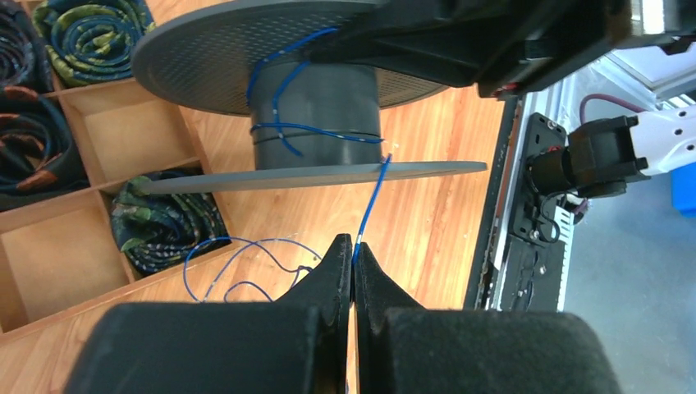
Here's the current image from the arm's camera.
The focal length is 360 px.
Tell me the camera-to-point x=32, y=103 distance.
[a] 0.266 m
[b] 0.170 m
[a]
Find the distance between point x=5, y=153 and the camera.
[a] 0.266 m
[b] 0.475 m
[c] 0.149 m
[a]
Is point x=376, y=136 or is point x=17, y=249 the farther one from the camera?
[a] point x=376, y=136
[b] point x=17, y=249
[b]
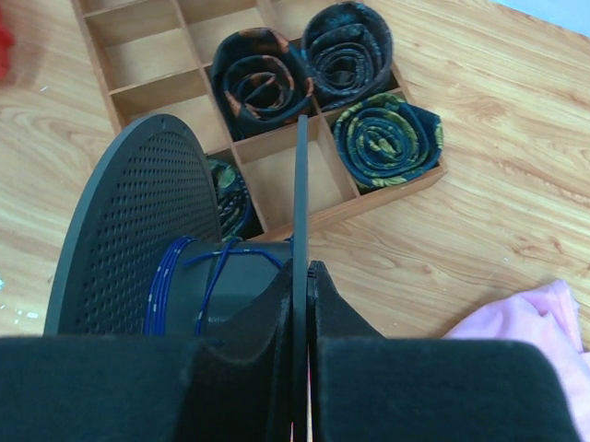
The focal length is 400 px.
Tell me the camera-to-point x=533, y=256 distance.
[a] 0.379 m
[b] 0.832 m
[a]
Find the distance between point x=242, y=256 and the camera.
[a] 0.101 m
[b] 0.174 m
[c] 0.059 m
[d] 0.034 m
[b]
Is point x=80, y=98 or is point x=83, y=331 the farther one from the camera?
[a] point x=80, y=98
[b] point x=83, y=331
[a]
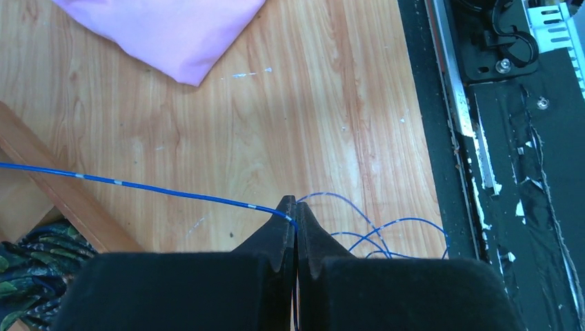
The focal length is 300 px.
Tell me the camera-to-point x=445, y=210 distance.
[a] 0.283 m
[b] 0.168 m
[a]
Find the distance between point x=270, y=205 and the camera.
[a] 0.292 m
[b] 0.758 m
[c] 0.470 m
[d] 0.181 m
[a]
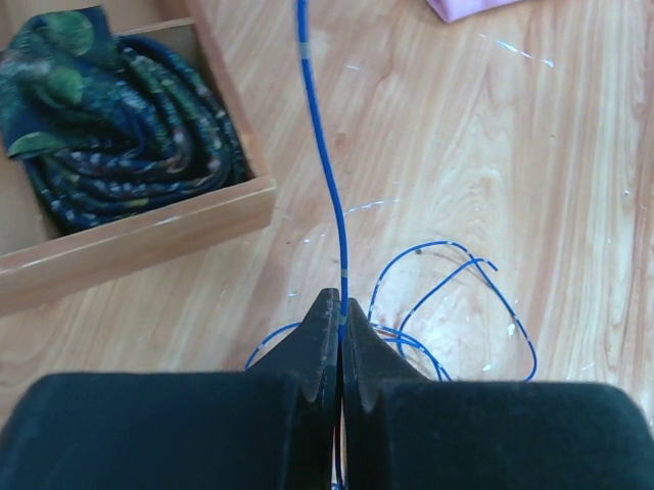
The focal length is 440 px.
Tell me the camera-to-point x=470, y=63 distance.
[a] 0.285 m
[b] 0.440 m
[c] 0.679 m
[a]
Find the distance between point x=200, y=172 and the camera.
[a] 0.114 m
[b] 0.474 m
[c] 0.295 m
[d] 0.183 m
[d]
